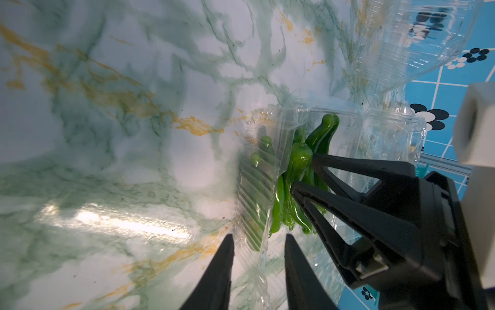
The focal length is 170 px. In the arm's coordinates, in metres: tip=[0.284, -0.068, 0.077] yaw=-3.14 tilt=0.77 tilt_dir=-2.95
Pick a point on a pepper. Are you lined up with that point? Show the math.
Pepper: pixel (277, 211)
Where the gripper would land if lowered vertically: (200, 191)
Error right in the picture ≈ 0.063 m
Error up in the picture ≈ -0.035 m
Picture right, in the arm's axes = (cos(yaw), sin(yaw)) = (cos(-3.14), sin(-3.14)) = (-1.000, -0.002)
Picture up, in the arm's axes = (-sin(yaw), cos(yaw)) = (0.002, -1.000)
Move = error right * picture right + error up * picture up = 0.063 * (-1.000, -0.002) + (-0.035) * (0.002, -1.000) = (-0.063, 0.035) m
Goal = tip + move = (0.284, -0.068) + (-0.063, 0.035) = (0.221, -0.033) m
Distance to move = sqrt((-0.063)^2 + 0.035^2) = 0.072 m
Lined up (within 0.02 m)? 0.072 >= 0.02, so no
